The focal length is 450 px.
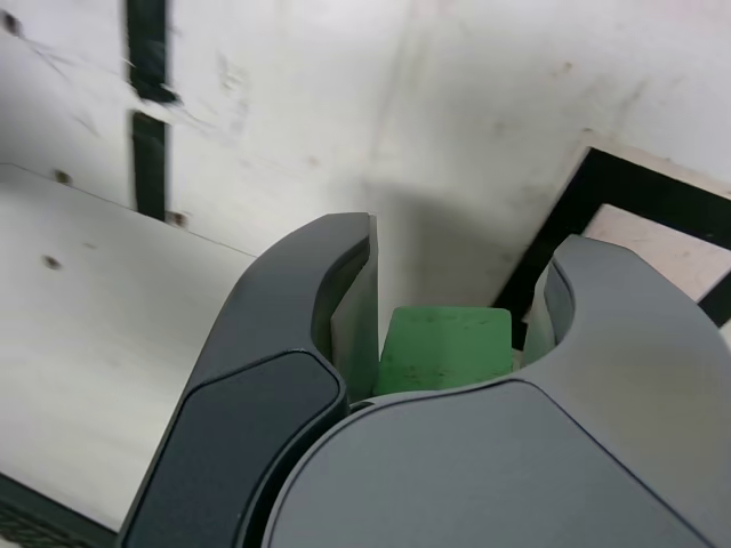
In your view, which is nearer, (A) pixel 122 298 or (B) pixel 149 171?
(B) pixel 149 171

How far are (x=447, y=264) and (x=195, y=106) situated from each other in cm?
13.3

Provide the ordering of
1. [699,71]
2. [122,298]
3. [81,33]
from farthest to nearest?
[122,298]
[81,33]
[699,71]

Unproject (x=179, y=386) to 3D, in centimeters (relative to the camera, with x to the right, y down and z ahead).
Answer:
(-13.1, 8.0, 31.9)

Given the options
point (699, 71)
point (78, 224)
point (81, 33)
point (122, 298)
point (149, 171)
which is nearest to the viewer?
point (699, 71)

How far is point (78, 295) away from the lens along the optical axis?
11.14 inches

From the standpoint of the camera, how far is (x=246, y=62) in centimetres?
17.8

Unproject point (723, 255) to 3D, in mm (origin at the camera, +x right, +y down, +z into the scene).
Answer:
(149, -8, 182)

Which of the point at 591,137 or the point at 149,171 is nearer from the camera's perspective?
the point at 591,137

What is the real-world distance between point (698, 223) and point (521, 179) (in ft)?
0.237

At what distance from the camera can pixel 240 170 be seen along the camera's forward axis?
0.207 meters

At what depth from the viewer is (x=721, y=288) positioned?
7.49 inches

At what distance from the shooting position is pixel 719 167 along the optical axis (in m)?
0.164

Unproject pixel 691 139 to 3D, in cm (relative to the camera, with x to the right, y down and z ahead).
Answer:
(12.0, -4.9, 16.1)

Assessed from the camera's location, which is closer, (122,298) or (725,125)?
(725,125)

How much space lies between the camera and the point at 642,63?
0.151 m

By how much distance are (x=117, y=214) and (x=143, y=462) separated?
0.269 metres

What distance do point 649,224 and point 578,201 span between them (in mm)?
30

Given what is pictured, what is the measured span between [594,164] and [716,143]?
0.040 meters

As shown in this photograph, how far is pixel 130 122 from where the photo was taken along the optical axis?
0.204 metres

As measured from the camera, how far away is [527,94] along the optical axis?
6.44 inches

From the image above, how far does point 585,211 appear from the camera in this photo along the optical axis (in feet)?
0.604

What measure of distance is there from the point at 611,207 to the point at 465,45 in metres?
0.088
